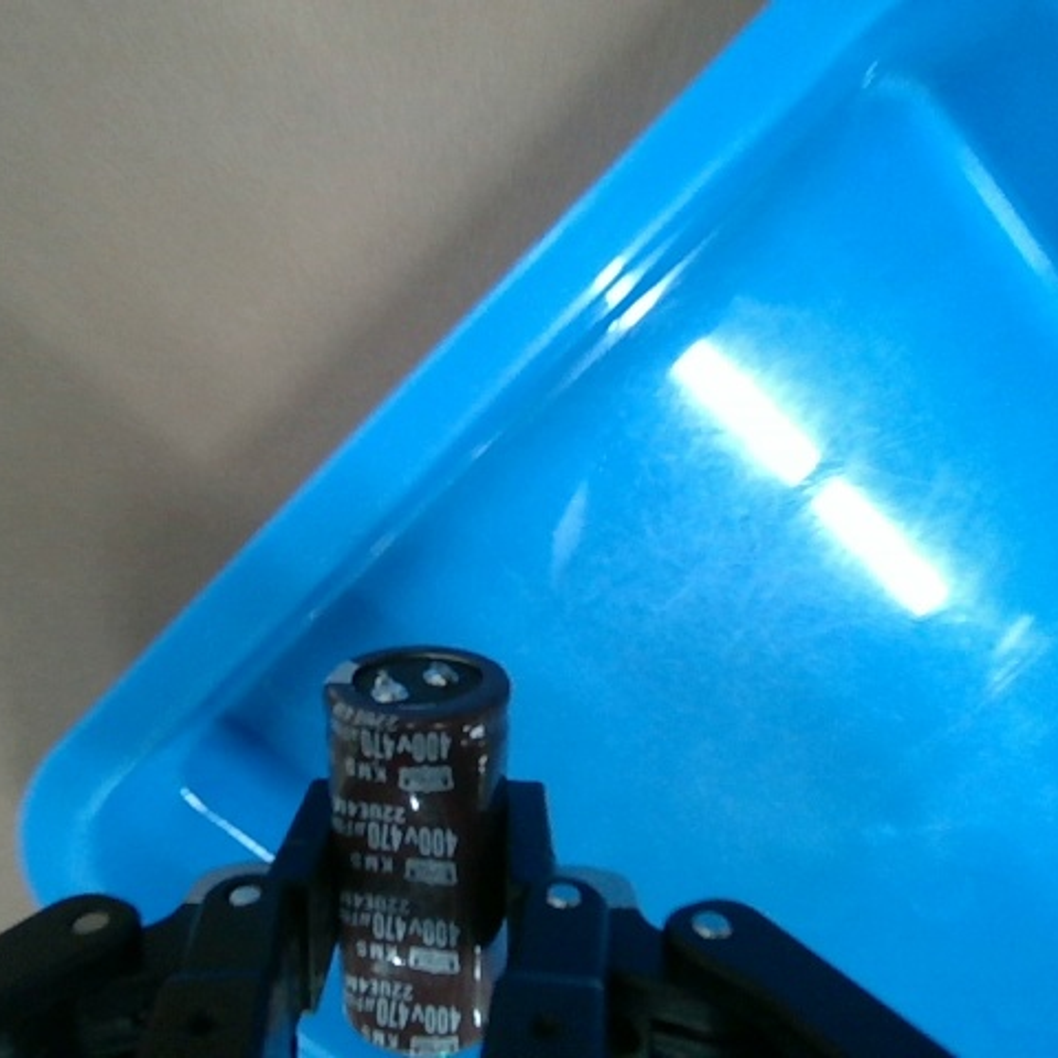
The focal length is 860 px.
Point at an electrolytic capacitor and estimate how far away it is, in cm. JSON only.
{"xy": [417, 849], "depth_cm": 13.1}
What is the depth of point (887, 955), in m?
0.220
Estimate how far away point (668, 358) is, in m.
0.167
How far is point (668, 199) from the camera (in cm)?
13.1
